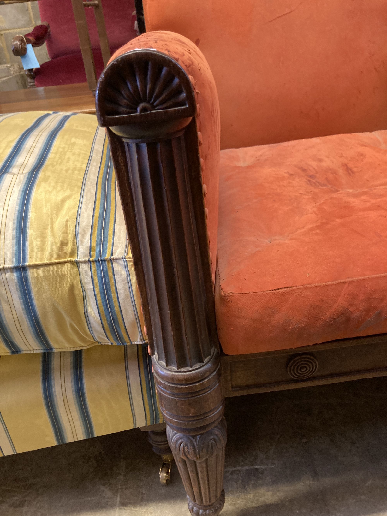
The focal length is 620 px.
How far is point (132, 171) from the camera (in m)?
0.875
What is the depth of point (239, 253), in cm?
109.1
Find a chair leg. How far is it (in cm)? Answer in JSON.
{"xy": [162, 451], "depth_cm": 137.3}
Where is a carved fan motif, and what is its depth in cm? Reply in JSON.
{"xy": [144, 90], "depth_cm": 79.8}
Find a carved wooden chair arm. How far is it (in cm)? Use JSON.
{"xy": [30, 38], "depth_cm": 299.6}
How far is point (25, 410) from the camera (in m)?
1.240
